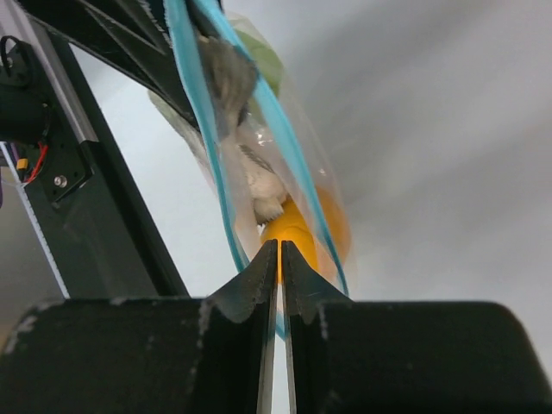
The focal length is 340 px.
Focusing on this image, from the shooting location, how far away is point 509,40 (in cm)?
24.1

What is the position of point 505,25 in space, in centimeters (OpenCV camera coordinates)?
(16.3, -13.3, 24.1)

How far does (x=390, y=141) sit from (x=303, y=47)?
0.11m

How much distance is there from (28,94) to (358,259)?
1.368ft

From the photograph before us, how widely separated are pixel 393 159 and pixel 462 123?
57 millimetres

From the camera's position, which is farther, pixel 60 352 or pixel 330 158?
pixel 330 158

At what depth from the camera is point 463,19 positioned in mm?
250

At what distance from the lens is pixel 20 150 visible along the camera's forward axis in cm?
42.7

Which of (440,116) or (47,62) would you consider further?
(47,62)

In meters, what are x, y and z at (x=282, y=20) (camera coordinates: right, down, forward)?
(0.002, -0.168, 0.297)

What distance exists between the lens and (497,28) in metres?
0.24

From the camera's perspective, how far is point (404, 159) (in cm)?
27.2

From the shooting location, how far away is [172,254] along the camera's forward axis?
0.36 meters

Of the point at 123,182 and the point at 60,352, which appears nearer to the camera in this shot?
the point at 60,352

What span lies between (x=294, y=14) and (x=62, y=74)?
0.958 feet

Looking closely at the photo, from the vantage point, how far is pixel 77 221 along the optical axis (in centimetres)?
39.6

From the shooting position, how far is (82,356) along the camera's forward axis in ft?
0.11
